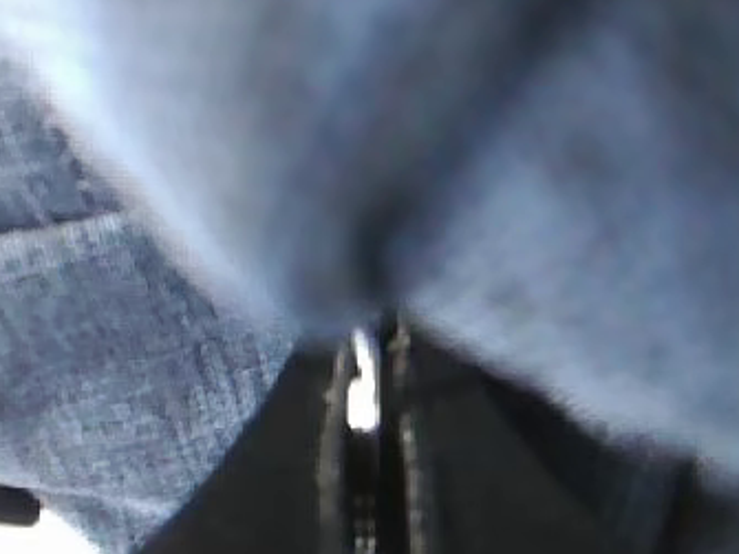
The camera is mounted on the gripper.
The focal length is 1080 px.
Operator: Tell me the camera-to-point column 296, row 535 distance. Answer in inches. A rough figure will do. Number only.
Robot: 3
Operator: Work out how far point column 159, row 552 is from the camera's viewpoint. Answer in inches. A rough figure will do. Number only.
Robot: 3
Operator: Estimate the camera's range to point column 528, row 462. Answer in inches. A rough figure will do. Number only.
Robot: 3
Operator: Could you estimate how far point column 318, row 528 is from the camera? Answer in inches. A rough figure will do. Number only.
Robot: 3
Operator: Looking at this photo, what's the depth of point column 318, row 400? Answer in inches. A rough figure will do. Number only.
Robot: 4
